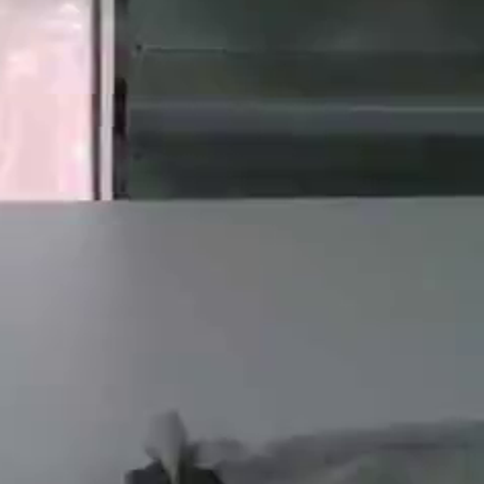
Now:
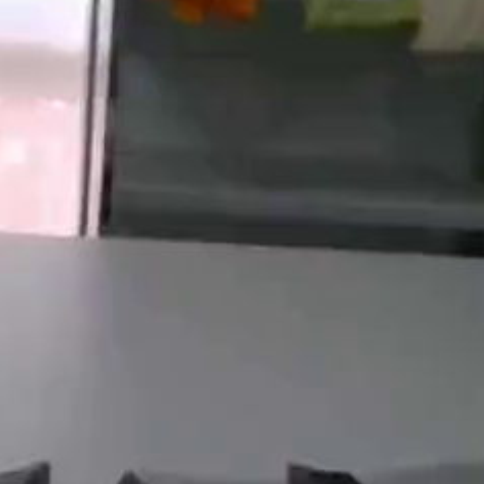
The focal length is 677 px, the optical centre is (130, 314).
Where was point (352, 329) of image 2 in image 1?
out of view
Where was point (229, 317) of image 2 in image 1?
[320, 344]
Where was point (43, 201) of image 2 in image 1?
[52, 125]
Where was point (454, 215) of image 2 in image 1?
out of view
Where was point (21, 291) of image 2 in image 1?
out of view
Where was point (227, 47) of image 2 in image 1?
out of view
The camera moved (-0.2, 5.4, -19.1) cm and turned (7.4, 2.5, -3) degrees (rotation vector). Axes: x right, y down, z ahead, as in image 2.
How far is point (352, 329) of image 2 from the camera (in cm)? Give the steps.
Match in image 1: out of view, so can't triangulate
Depth ≈ 49.1 cm
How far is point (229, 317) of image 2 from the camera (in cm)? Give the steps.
Match in image 1: (320, 344)
Lens distortion: small
With the camera's turn undone = (320, 344) rotated by (-7.4, -2.5, 3) degrees = (287, 441)
Parallax in y = 441 − 317 = 124 px
Pixels from centre = 441 − 314 = 127 px
Depth = (focal length × move down − pixels from centre × move ahead) / parallax = (677 × 5.4 − 127 × (-19.1)) / 124 = (3655.8 − (-2425.7)) / 124 = 6081.5 / 124 = 49.0 cm
